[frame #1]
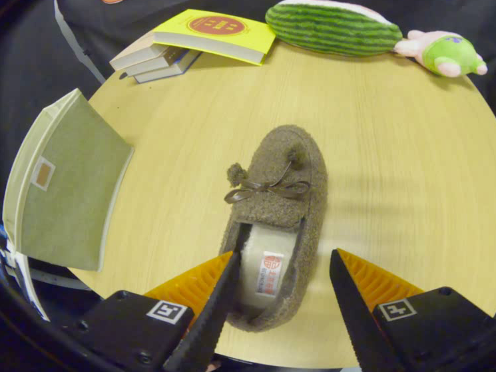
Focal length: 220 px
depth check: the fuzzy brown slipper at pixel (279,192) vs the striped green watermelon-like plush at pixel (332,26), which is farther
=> the striped green watermelon-like plush
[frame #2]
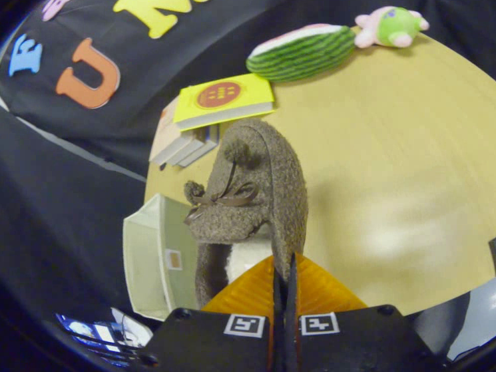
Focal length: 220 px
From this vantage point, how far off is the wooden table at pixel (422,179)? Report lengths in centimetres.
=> 25.3 cm
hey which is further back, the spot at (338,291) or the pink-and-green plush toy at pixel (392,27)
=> the pink-and-green plush toy at pixel (392,27)
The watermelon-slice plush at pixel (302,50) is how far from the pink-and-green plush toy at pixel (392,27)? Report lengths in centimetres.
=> 22.4 cm
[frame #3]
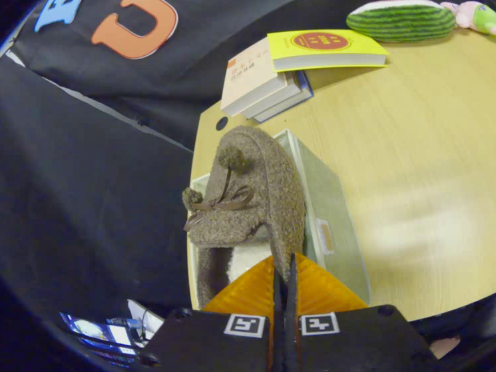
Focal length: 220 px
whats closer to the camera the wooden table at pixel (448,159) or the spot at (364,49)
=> the wooden table at pixel (448,159)
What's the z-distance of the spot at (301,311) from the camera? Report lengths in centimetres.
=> 7.9 cm
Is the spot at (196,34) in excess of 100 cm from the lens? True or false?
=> false
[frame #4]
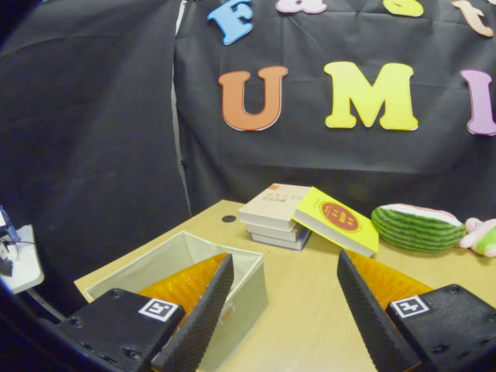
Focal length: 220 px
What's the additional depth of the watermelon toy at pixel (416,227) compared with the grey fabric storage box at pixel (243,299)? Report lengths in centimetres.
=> 14.7 cm
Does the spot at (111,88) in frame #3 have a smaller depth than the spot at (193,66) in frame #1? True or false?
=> false
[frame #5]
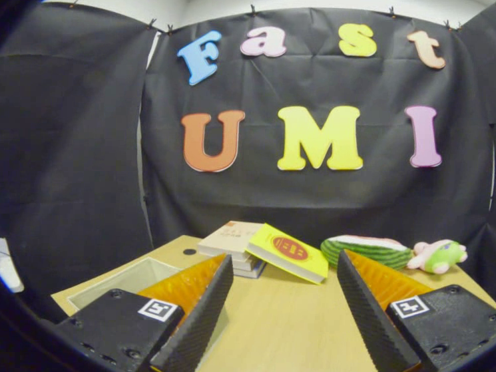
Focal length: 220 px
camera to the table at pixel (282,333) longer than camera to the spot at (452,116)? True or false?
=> false
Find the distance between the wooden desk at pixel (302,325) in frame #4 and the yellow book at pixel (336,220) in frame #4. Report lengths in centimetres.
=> 32.2 cm
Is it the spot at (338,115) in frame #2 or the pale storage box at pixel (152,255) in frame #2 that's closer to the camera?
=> the spot at (338,115) in frame #2
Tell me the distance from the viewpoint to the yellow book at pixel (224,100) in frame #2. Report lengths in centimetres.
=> 53.4 cm
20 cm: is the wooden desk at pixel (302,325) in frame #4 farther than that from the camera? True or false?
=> true
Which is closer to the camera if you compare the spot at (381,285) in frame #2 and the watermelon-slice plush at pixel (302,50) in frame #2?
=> the spot at (381,285) in frame #2
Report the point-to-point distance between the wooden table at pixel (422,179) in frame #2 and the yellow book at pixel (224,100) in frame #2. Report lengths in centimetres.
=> 49.9 cm
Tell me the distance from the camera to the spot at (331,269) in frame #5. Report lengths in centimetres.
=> 59.7 cm
